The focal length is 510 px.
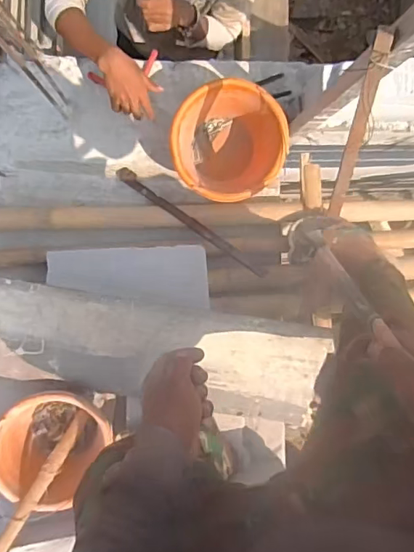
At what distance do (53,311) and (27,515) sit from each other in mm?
455

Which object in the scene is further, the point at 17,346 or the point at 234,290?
the point at 234,290

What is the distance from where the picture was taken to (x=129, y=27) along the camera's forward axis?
152.6cm

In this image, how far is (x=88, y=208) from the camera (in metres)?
1.206

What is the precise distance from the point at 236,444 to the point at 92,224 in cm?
62.5

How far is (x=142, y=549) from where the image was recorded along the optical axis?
1.543 feet

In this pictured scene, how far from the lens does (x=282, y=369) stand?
3.885 ft

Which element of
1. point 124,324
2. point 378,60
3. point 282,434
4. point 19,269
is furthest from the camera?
point 282,434

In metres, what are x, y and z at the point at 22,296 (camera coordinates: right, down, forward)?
(-0.367, 0.040, 1.018)

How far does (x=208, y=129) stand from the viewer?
1.239m

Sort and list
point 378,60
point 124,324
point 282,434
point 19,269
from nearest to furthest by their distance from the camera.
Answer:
point 378,60 → point 124,324 → point 19,269 → point 282,434

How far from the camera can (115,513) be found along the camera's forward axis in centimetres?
48.4

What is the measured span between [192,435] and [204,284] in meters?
0.595

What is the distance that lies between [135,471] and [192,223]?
0.744 metres

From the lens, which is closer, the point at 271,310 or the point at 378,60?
the point at 378,60

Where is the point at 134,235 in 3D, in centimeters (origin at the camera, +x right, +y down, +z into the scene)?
(-17.7, -9.9, 122.9)

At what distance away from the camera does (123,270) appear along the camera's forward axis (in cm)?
111.4

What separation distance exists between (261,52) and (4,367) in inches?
39.44

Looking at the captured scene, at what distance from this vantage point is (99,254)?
1.128m

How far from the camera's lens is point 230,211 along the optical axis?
1.248 meters

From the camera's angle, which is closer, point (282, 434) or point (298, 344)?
point (298, 344)

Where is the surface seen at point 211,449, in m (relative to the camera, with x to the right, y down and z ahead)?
(0.009, 0.373, 1.143)

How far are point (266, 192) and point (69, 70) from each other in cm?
57.9
